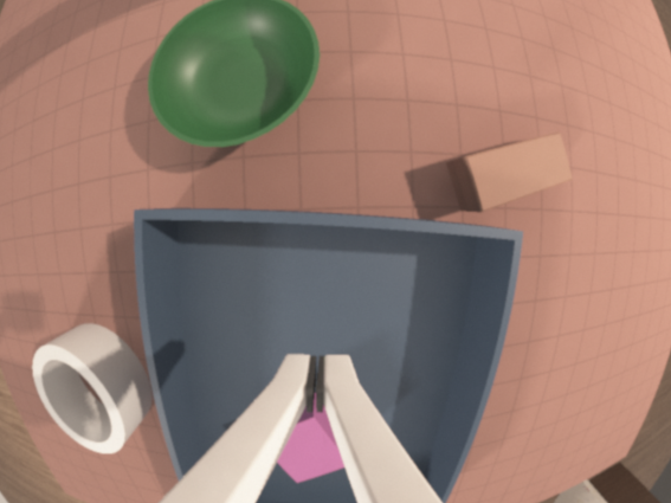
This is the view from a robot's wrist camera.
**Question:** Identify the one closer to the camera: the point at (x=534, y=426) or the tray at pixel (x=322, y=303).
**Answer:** the tray at pixel (x=322, y=303)

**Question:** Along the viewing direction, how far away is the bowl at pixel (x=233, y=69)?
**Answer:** 6.7 in

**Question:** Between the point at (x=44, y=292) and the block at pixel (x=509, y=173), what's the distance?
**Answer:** 14.7 in

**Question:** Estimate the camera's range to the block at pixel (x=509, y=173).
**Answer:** 6.3 in

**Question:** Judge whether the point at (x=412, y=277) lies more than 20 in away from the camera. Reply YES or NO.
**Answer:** NO

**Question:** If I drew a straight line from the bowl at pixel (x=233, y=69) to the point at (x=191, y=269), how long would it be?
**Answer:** 5.3 in

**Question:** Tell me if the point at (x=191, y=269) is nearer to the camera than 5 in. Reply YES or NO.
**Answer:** NO

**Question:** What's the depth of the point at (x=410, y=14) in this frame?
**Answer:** 6.7 in

